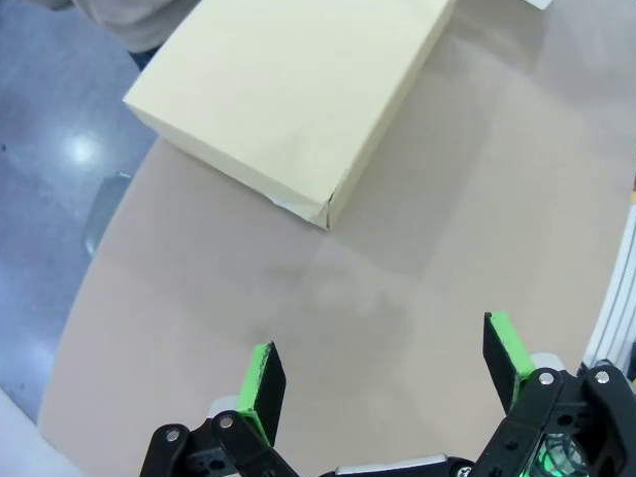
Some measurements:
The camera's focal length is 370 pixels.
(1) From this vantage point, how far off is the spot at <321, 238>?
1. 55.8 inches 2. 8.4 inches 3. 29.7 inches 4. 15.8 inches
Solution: 4.
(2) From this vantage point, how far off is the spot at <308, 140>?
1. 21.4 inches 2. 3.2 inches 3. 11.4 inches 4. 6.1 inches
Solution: 3.
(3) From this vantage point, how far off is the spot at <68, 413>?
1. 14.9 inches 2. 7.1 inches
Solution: 1.
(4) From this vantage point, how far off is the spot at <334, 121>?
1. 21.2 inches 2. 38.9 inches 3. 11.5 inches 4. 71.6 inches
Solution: 3.
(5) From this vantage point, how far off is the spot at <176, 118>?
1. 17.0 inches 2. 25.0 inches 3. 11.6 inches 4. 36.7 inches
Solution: 3.
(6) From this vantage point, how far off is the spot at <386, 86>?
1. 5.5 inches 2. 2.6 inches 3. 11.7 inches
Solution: 3.
